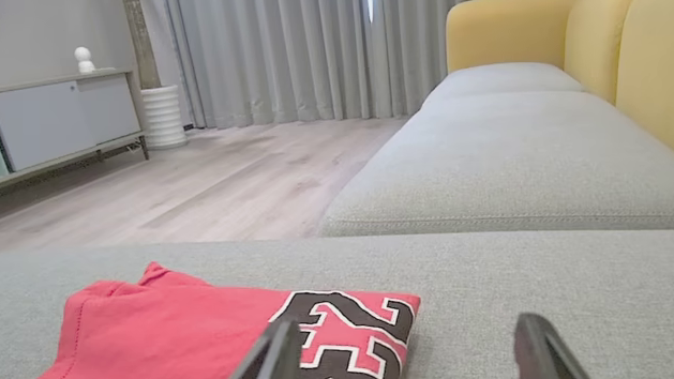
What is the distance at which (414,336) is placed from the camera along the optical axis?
30.2cm

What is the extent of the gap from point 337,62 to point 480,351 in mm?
3716

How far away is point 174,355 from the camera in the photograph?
26.7 centimetres

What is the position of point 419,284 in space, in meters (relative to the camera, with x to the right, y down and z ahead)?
(0.059, 0.067, 0.370)

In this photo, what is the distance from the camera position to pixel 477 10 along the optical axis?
2.73 m

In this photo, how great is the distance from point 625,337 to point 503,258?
13.5 cm

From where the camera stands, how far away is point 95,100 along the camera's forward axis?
2886mm

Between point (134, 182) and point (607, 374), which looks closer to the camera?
point (607, 374)

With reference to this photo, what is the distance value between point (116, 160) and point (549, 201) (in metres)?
3.05

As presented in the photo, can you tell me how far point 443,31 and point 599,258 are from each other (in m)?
3.44

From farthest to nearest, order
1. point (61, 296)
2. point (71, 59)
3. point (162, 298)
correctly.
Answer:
point (71, 59), point (61, 296), point (162, 298)

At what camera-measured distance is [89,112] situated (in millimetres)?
2829

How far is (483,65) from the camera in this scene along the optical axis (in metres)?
2.64

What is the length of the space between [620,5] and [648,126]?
58.9cm

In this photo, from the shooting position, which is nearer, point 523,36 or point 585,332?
point 585,332

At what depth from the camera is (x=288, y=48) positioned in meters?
3.94

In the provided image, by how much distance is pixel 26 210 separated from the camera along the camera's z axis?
2.40 m

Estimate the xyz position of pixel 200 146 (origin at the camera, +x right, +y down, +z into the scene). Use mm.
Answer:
(-820, -248, 3453)

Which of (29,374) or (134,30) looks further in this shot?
(134,30)

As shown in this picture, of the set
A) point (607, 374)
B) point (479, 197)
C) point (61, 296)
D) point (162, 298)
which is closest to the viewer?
point (607, 374)

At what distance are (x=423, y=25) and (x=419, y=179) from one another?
3.11m

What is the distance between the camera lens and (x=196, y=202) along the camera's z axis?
2.20 metres

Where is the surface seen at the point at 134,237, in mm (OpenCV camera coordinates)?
(-675, 167, 1861)
